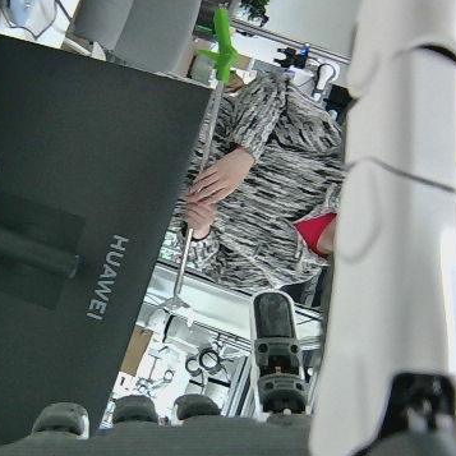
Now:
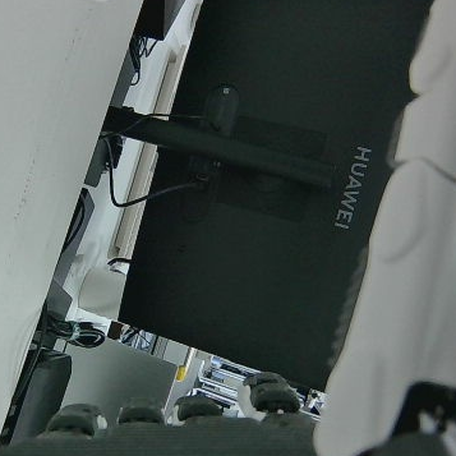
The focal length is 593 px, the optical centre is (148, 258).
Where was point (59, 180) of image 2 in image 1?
out of view
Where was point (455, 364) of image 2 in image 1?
moved
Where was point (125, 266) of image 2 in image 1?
out of view
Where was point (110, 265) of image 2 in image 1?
out of view
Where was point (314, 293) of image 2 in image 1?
[64, 385]
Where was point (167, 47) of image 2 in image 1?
out of view
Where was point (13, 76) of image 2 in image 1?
out of view
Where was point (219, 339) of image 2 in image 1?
out of view
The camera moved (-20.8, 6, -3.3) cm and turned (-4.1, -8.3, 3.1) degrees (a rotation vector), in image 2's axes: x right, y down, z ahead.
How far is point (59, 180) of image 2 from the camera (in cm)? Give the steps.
Match in image 1: out of view, so can't triangulate
Depth by eye ~ 58.1 cm
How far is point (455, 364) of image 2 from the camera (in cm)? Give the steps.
Match in image 1: it moved, so can't triangulate
Depth by eye ~ 8.9 cm
